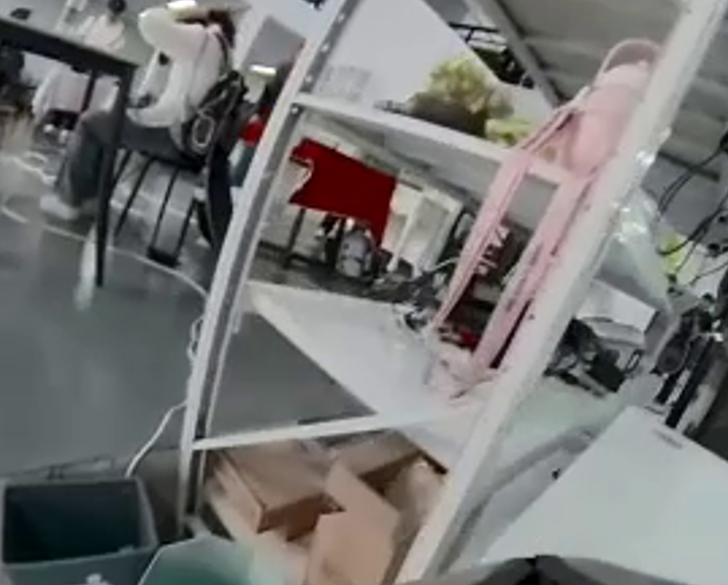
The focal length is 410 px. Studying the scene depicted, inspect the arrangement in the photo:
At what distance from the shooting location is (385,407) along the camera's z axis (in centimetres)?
54.3

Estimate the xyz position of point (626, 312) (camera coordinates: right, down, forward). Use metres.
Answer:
(1.491, 0.083, 2.038)

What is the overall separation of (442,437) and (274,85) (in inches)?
169.55

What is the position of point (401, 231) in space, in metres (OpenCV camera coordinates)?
(0.337, -0.573, 3.923)

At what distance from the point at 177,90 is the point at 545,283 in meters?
2.077

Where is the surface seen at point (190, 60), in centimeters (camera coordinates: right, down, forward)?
(-83.3, -103.7, 186.6)

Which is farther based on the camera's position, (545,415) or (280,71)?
(280,71)

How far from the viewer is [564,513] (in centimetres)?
25.5

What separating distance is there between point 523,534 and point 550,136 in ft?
1.330

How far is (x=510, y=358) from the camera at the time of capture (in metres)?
0.389

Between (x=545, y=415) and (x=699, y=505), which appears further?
(x=545, y=415)

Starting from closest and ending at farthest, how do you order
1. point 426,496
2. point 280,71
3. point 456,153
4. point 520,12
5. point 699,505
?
point 699,505 < point 456,153 < point 426,496 < point 520,12 < point 280,71

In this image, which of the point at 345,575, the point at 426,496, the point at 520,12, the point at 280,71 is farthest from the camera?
the point at 280,71

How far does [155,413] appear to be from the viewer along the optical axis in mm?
960

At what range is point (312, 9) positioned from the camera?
19.760 ft

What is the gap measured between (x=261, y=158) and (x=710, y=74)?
2.801 feet

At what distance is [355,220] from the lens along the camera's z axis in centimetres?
277.2

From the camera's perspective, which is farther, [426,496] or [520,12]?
[520,12]

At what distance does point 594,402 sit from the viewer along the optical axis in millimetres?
1007

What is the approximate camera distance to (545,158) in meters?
0.414

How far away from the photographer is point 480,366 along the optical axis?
41.2 centimetres

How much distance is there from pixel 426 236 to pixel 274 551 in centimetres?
350.5

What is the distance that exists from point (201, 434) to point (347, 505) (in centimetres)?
42.2
